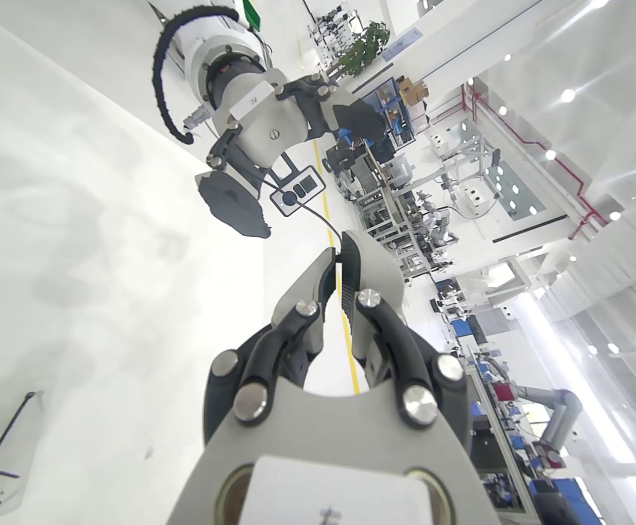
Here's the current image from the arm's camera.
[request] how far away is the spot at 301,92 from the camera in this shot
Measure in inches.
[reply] 7.0 inches
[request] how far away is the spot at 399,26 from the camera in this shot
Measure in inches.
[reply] 259.1 inches
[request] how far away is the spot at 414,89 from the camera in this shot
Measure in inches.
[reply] 188.9 inches
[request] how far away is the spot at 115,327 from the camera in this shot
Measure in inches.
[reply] 11.2 inches
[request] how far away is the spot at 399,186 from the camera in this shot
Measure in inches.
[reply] 184.1 inches
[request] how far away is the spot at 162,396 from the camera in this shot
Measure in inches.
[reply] 11.8 inches
